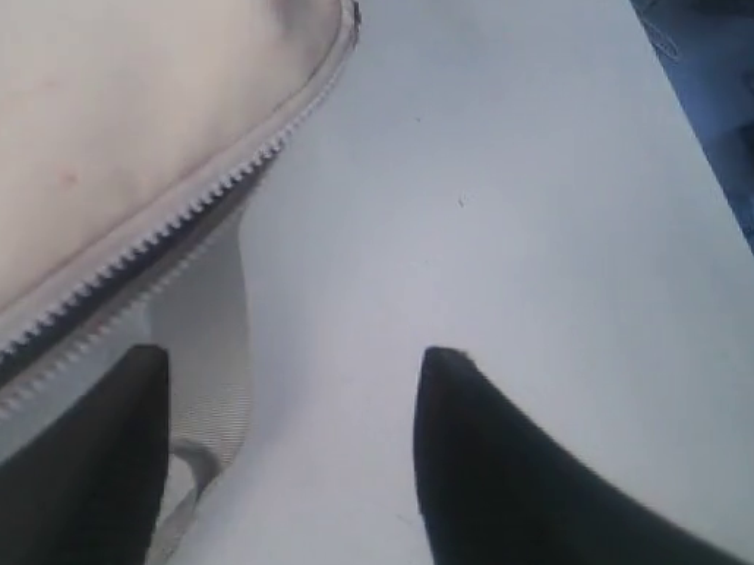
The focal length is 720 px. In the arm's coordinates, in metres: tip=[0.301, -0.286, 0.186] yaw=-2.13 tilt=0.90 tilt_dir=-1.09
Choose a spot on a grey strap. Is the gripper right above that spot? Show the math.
Grey strap: at (205, 379)
Going straight down, the gripper lands at: (23, 445)
Error right in the image ≈ 0.069 m
Error up in the image ≈ 0.027 m
Image right, in the arm's axes = (cos(yaw), sin(yaw)) = (cos(-2.13), sin(-2.13)) = (-0.531, -0.848)
Image up, in the arm's axes = (-sin(yaw), cos(yaw)) = (0.848, -0.531)
Move = error right · image right + error up · image up = 0.069 · (-0.531, -0.848) + 0.027 · (0.848, -0.531) = (-0.014, -0.073) m
Target = tip + move = (0.301, -0.286) + (-0.014, -0.073) = (0.287, -0.359) m
Length of the move = √((-0.014)² + (-0.073)²) = 0.074 m
Lined up (within 0.02 m)? 0.074 ≥ 0.02, so no
